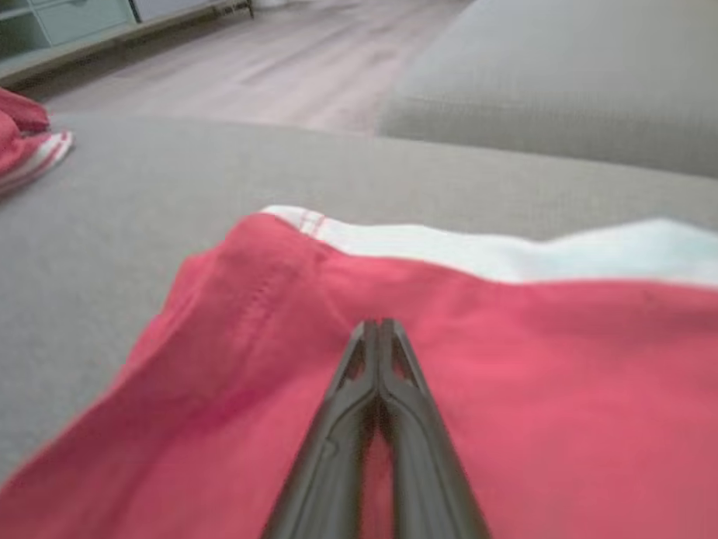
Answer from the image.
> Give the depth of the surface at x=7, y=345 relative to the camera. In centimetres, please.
Looks like 14.5 cm.
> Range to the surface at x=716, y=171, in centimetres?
The camera is 35.5 cm from the surface at x=716, y=171.
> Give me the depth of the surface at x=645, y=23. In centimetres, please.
50.0 cm from the camera.
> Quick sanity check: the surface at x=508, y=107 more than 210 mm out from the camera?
Yes
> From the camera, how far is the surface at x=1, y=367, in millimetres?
About 138 mm from the camera.
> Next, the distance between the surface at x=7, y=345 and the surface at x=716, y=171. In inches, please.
My estimate is 21.2 in.
